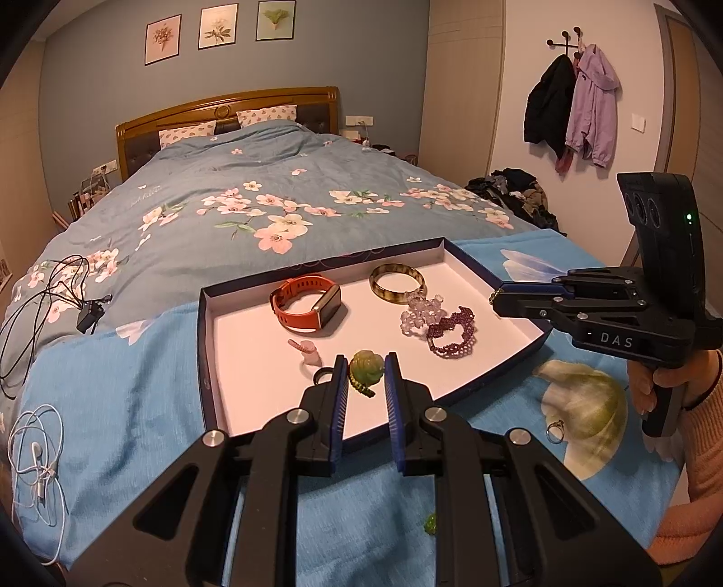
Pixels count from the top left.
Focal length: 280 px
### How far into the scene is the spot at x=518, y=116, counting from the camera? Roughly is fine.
around 138 centimeters

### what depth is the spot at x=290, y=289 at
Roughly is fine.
around 28 centimeters

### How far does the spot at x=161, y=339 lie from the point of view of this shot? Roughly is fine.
around 22 centimeters

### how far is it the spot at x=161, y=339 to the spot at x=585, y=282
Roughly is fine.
around 37 centimeters

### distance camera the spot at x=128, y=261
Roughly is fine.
around 44 centimeters

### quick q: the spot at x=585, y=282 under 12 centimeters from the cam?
no

